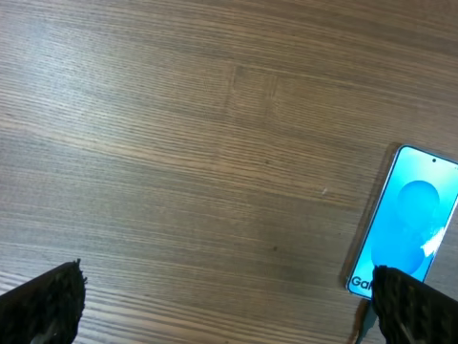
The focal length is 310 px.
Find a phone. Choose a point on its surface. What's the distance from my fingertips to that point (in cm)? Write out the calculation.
Where the fingertips would meet: pixel (231, 282), depth: about 9.5 cm
Phone: pixel (426, 178), depth: about 28.0 cm
Forward = object depth - fingertip depth = 28.0 - 9.5 = 18.5 cm
Right of the fingertips: about 17.6 cm
Down from the fingertips: about -2.9 cm
Distance = sqrt(forward^2 + right^2 + down^2) = sqrt(18.5^2 + 17.6^2 + (-2.9)^2) = 25.7 cm
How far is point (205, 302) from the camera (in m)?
0.287
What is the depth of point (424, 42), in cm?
27.7
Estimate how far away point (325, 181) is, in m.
0.283
